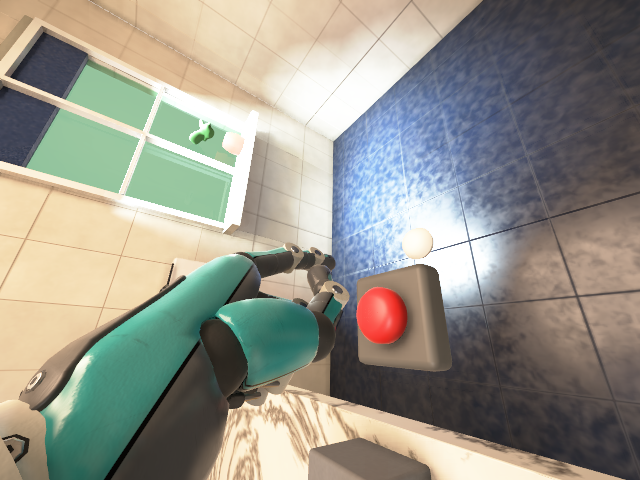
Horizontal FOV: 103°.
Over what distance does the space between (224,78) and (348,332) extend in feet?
6.89

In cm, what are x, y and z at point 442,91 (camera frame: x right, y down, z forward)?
(75.0, -90.9, 155.1)

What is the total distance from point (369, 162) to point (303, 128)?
769mm

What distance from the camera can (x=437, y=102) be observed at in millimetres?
1562

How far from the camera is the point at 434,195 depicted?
1.41 metres

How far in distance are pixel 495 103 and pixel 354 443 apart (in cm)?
155.9

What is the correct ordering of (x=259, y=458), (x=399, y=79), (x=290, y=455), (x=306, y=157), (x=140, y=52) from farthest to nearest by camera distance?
1. (x=306, y=157)
2. (x=399, y=79)
3. (x=140, y=52)
4. (x=259, y=458)
5. (x=290, y=455)

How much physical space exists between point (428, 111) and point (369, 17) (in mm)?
679

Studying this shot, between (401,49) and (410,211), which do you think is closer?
(410,211)

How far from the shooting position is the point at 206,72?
187.6 centimetres

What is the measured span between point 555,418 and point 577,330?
0.30 m

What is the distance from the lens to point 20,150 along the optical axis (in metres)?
1.14

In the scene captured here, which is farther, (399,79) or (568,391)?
(399,79)

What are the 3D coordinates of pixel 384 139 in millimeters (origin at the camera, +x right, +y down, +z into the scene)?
(481, -749, 1888)

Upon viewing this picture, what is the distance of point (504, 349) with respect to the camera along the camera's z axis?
983 mm

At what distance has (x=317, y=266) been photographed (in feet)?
0.35

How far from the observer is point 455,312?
116.6cm

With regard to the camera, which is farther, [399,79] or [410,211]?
[399,79]

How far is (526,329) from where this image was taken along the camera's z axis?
3.095 ft

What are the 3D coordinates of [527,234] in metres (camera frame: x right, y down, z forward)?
(0.831, -0.022, 1.014)

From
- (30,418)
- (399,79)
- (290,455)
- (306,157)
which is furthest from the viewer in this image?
(306,157)

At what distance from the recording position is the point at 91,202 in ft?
4.09

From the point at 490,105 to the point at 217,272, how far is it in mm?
1647
